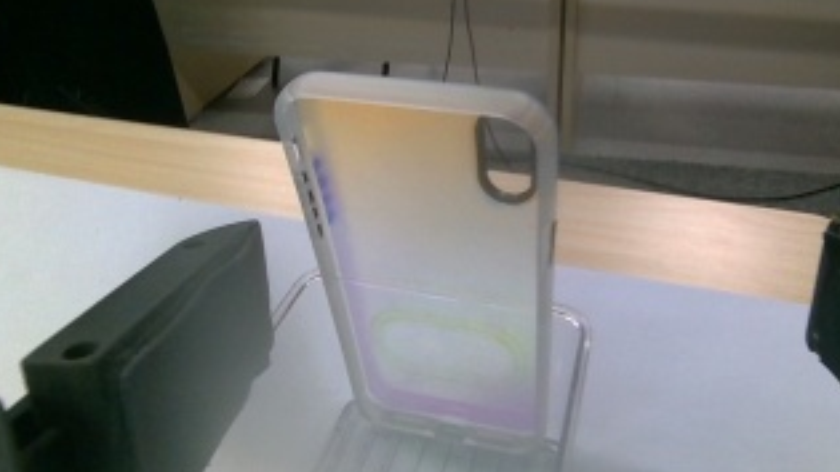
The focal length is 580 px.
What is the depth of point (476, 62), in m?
1.477
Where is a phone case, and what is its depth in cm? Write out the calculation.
Pixel: (436, 241)
Endpoints: (318, 253), (550, 262)
Apparent size = sqrt((550 - 318)**2 + (262 - 253)**2) = 232 px
True size ~ 7.2 cm
Distance = focal length * true size / apparent size = 580 * 7.2 / 232 = 18.0 cm
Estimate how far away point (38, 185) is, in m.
0.375
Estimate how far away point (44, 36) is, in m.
1.270
